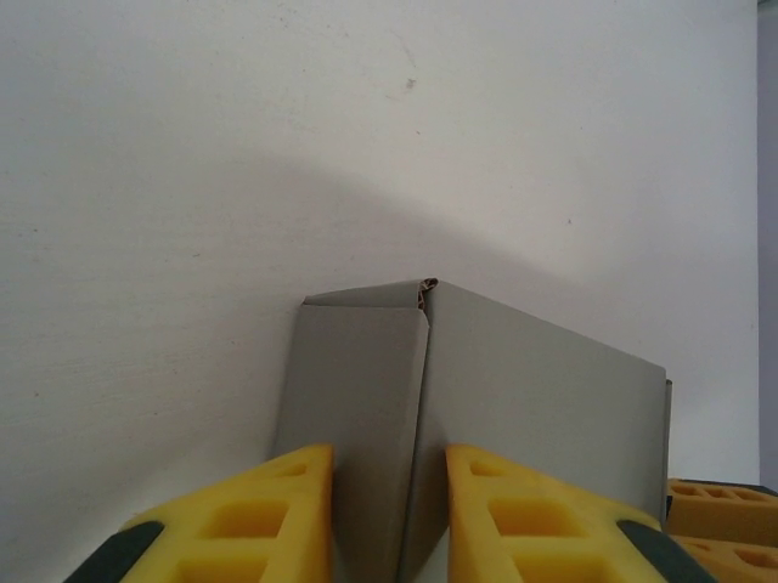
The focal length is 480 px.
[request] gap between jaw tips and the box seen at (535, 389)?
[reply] 3.8cm.
